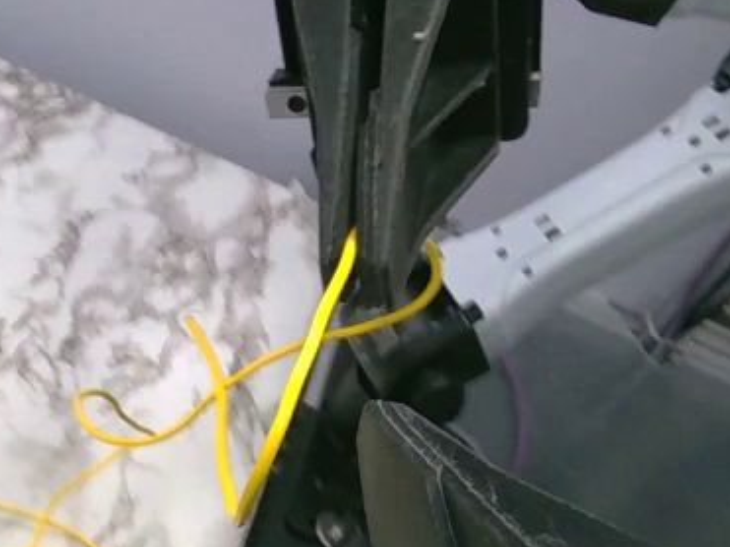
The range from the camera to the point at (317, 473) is 57.2 centimetres.
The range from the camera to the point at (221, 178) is 77.6 centimetres.
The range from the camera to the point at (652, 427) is 76.4 centimetres.
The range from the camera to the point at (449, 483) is 10.6 centimetres.
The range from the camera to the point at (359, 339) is 54.3 centimetres.
